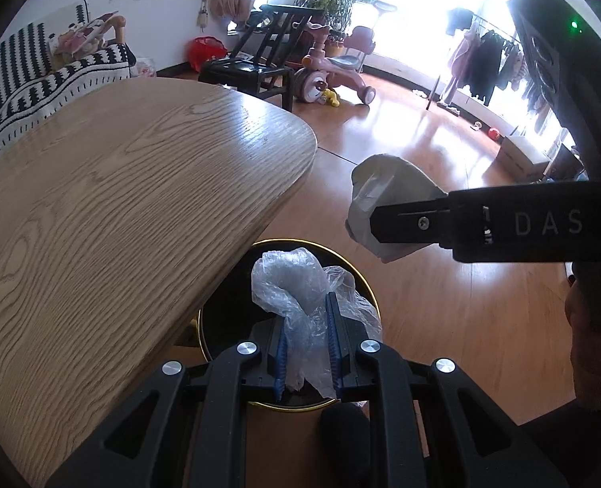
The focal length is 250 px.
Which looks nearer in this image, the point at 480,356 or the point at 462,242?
the point at 462,242

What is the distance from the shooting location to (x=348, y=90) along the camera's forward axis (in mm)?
1712

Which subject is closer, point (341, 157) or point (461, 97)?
point (341, 157)

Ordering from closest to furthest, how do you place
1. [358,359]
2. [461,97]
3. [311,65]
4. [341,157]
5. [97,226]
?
[358,359] < [97,226] < [341,157] < [311,65] < [461,97]

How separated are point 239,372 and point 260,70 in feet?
3.903

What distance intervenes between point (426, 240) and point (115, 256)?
0.162 m

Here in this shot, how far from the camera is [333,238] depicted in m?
0.708

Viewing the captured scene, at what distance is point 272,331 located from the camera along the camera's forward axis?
3.44 inches

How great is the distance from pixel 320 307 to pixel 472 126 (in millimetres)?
3083

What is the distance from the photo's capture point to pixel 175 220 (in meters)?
0.133

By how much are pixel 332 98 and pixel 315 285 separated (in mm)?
1587

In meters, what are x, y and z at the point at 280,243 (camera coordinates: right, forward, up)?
(-0.029, 0.362, 0.001)

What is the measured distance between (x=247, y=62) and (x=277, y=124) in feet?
3.841

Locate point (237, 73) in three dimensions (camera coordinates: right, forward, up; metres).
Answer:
(-0.287, 0.882, 0.764)

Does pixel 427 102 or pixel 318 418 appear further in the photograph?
pixel 427 102

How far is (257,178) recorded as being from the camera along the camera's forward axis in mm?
166

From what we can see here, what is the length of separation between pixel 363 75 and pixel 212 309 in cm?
304.2

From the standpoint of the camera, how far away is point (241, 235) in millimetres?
136

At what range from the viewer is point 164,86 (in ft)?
0.896

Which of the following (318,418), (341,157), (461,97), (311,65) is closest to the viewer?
(318,418)

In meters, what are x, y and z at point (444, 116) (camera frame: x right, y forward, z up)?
(1.472, 1.949, 1.304)

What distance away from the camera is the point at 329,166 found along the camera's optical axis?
3.053 feet

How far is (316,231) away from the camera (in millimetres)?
715
